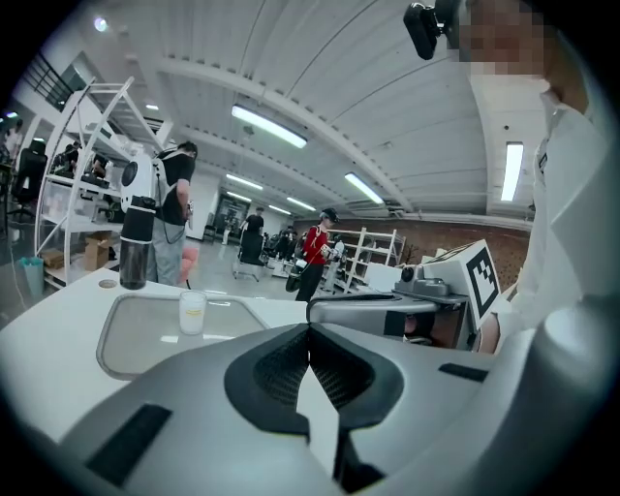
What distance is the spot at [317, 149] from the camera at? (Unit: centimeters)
approx. 258.2 centimeters

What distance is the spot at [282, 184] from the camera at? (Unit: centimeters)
approx. 474.1 centimeters

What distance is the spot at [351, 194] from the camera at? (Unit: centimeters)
approx. 416.9 centimeters

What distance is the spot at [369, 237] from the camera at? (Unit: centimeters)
approx. 416.3 centimeters

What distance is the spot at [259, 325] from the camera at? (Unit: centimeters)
approx. 36.2 centimeters

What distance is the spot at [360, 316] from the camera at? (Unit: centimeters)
approx. 10.5 centimeters

